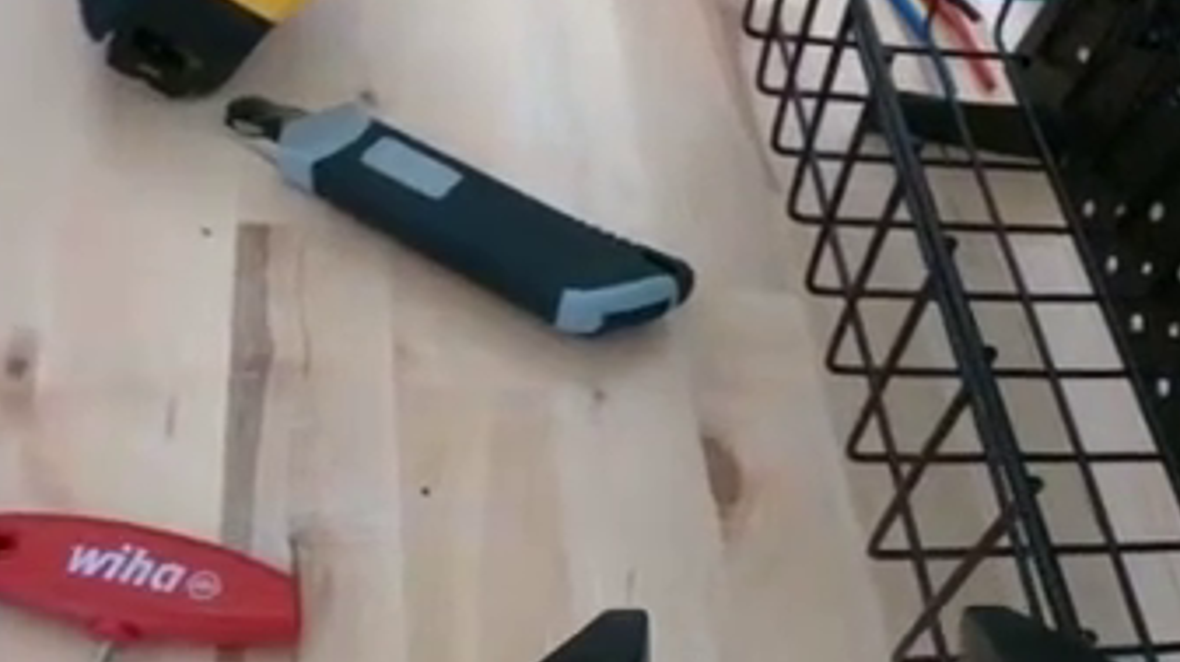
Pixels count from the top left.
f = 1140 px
camera proximity the red-handled hex key at (117, 576) vs the black-handled knife:
The red-handled hex key.
true distance the red-handled hex key at (117, 576) to the black-handled knife at (575, 274):
6 in.
the black-handled knife tip-to-tip length:
6 in.
